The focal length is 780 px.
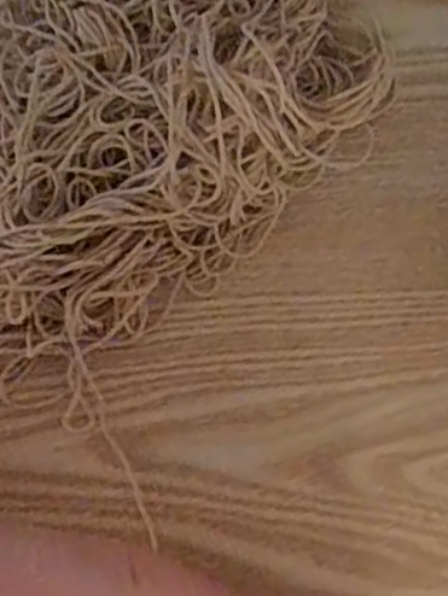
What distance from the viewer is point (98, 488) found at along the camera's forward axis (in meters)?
0.306

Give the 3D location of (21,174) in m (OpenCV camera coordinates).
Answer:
(-0.081, -0.050, 0.304)

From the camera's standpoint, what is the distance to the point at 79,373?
311 millimetres

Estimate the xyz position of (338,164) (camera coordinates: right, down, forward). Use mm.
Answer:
(48, -56, 331)

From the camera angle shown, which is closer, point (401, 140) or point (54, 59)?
point (54, 59)

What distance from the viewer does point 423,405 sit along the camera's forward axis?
0.325 meters

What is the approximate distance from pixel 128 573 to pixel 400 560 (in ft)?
0.342

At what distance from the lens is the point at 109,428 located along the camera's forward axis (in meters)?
0.312

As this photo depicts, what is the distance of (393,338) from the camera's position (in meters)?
0.329

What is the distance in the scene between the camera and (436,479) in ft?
1.045

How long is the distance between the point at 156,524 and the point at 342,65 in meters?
0.203

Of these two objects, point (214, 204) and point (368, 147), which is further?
point (368, 147)

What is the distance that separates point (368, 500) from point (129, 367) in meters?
0.107

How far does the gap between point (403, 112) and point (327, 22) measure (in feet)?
0.168

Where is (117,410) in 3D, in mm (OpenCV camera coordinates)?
(-43, 45, 313)

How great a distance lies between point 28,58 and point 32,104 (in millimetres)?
24

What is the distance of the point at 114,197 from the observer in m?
0.295

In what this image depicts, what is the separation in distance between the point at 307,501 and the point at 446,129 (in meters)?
0.170

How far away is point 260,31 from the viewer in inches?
11.46

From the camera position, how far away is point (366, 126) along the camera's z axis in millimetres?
331
